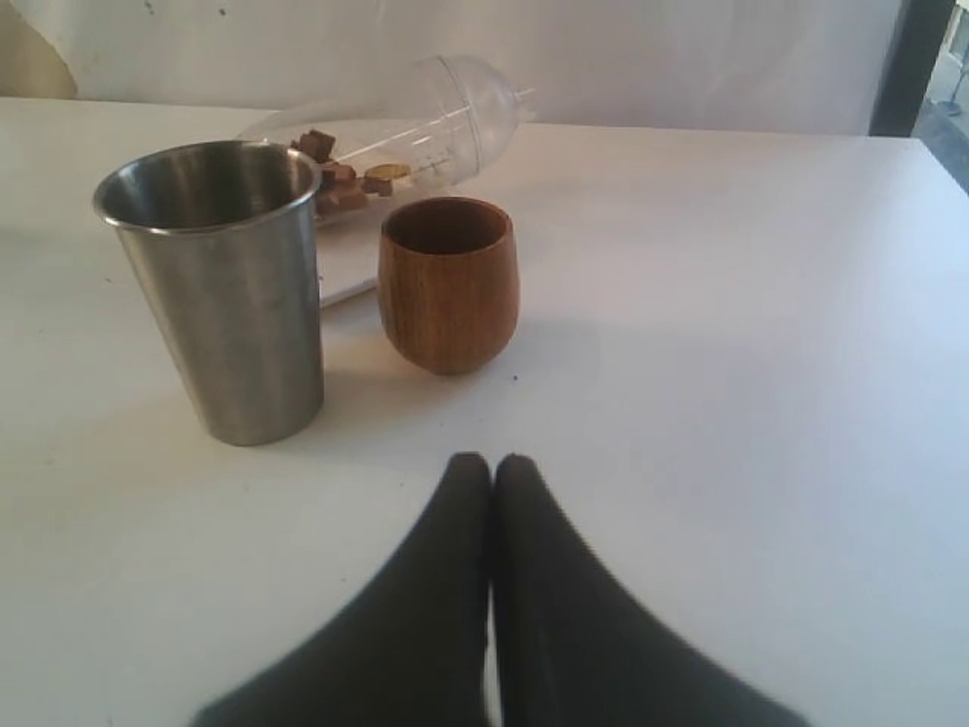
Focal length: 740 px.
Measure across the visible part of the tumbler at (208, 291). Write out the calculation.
Real size: about 13.4 cm
Opposite edges: (205, 143), (212, 435)
Size in pixels = sqrt((212 - 205)^2 + (435 - 143)^2) = 292 px
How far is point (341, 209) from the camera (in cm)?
51.5
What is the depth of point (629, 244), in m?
0.514
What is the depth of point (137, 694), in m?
0.256
